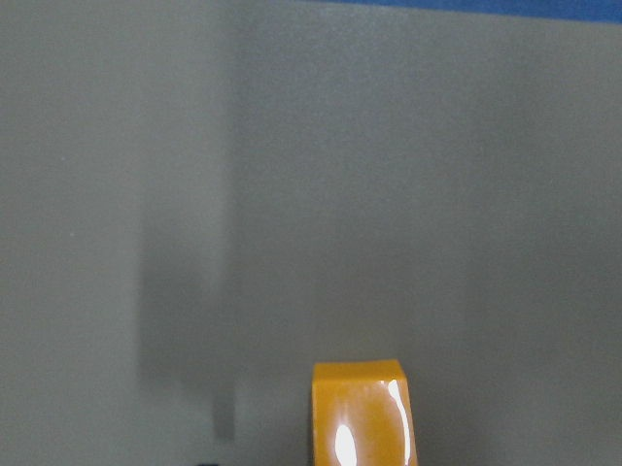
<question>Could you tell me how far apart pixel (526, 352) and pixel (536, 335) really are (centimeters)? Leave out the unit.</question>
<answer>0.7</answer>
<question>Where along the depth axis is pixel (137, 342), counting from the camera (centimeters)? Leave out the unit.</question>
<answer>16.9</answer>
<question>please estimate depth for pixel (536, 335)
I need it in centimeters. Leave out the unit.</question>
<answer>16.3</answer>
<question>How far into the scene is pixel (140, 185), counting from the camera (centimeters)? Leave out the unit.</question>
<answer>16.7</answer>
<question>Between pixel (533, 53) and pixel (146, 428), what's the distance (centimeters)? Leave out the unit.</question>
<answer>19.8</answer>
